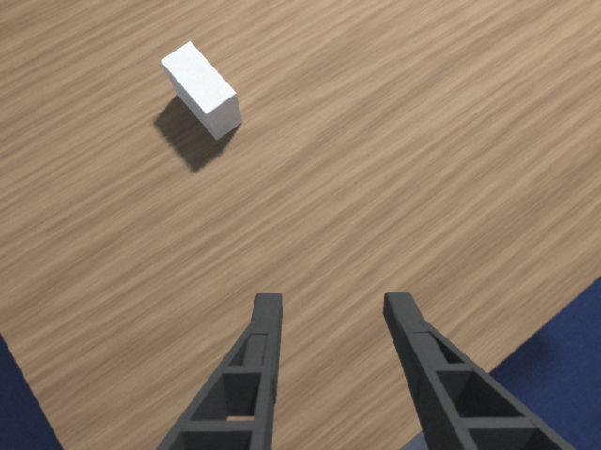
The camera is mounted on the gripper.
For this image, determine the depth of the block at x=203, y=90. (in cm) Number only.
33.6
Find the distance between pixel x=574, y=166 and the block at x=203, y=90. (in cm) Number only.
40.7
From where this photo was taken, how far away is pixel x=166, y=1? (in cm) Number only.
42.0
